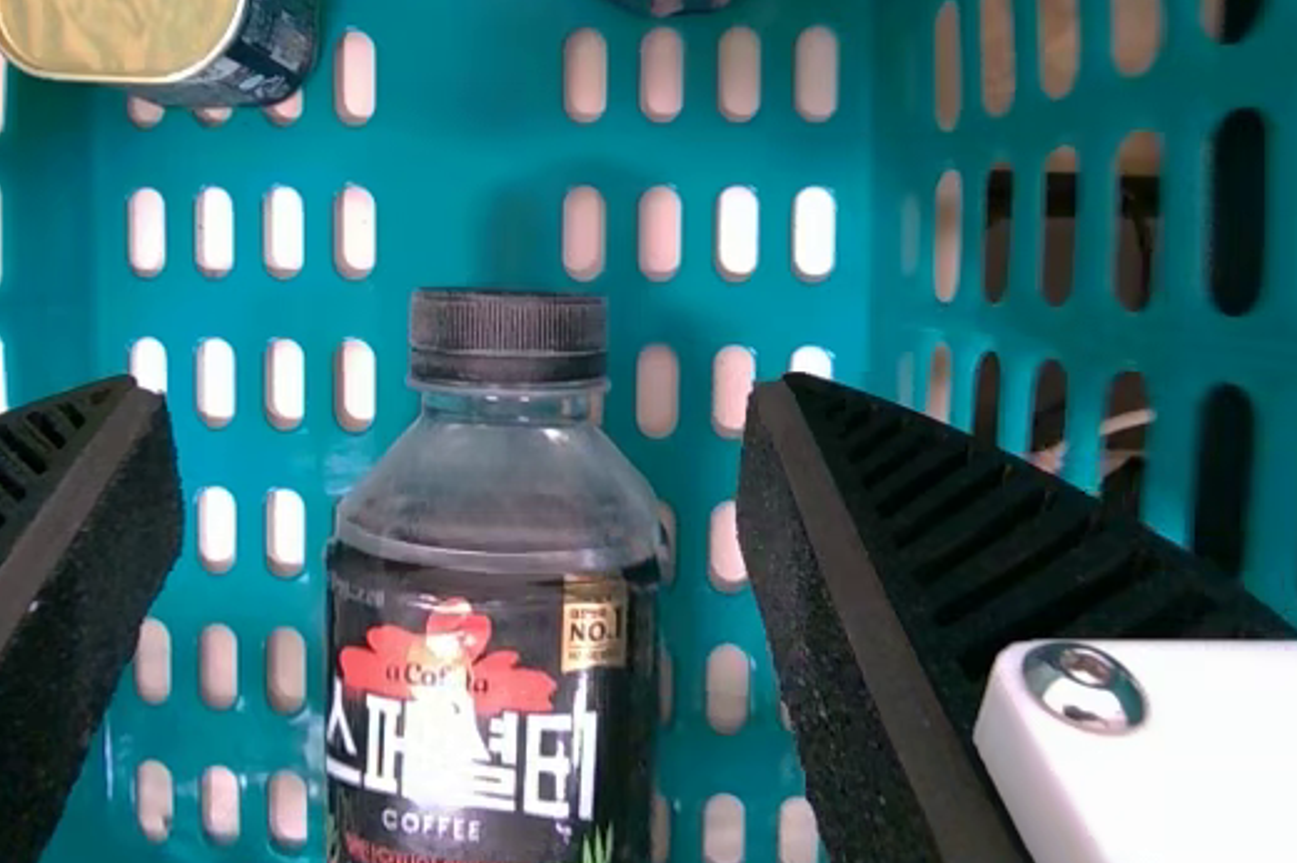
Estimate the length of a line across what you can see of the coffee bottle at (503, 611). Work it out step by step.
Real size ≈ 6.0 cm
Edge pixels: (327, 611), (657, 611)
Size in pixels = 657 - 327 = 330 px
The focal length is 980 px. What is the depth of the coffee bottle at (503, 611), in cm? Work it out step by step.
Depth = focal length * real size / size in pixels = 980 * 6.0 / 330 = 17.8 cm
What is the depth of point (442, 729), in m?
0.170
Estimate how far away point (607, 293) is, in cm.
23.4
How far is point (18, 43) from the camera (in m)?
0.194
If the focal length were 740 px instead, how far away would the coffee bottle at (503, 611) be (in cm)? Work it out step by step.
Depth = focal length * real size / size in pixels = 740 * 6.0 / 330 = 13.5 cm
